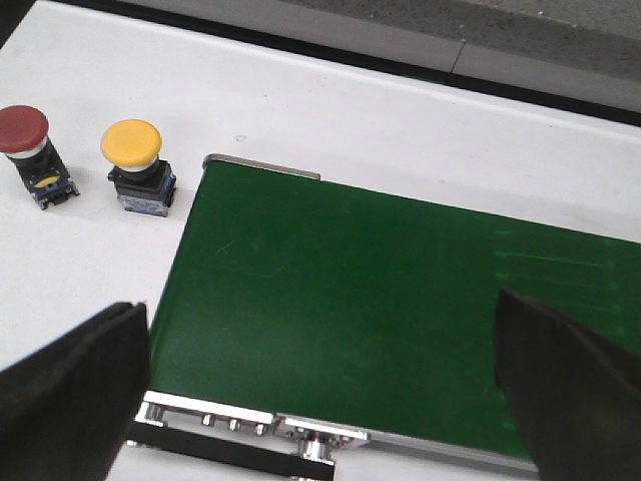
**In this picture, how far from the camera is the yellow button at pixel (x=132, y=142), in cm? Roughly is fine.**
Its depth is about 32 centimetres.

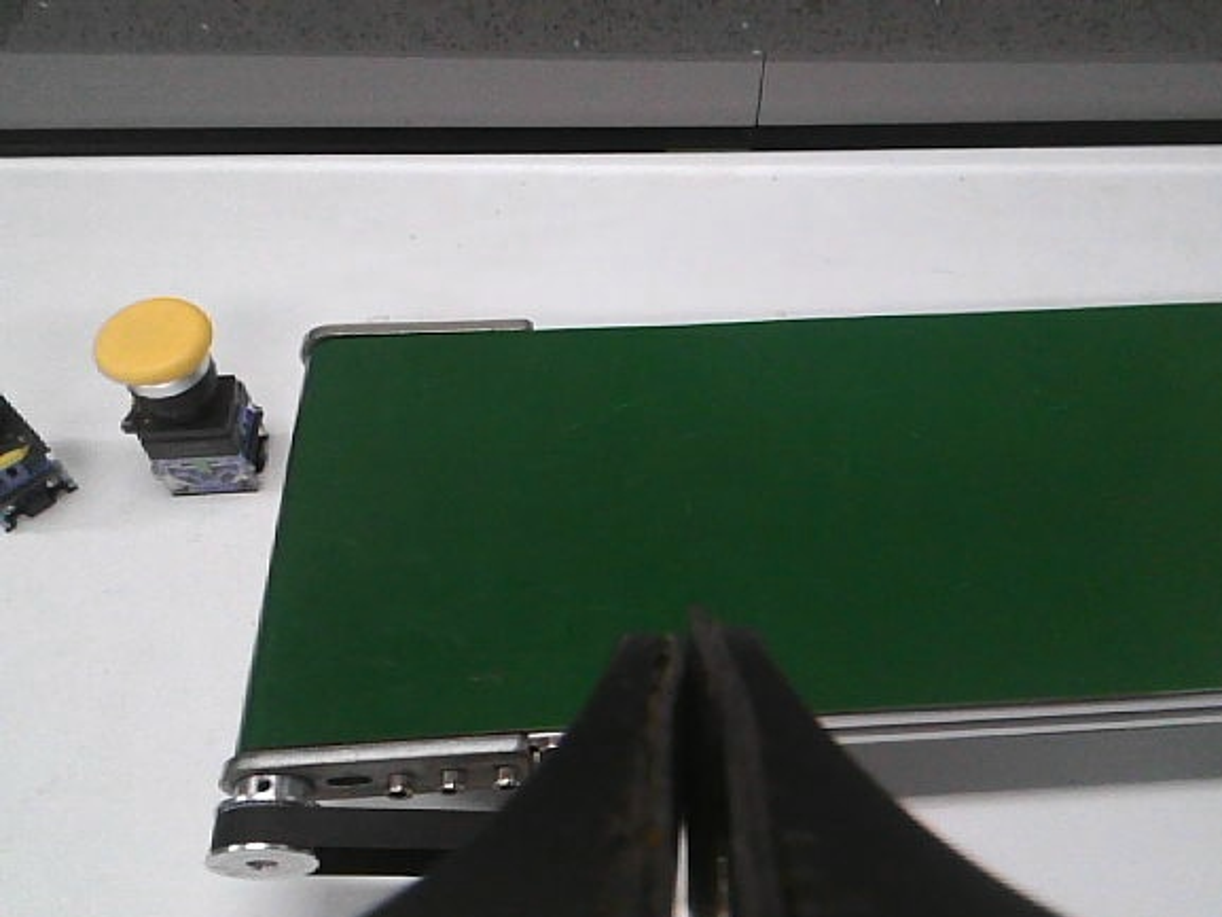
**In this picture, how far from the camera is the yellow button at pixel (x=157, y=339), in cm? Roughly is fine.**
Its depth is about 36 centimetres.

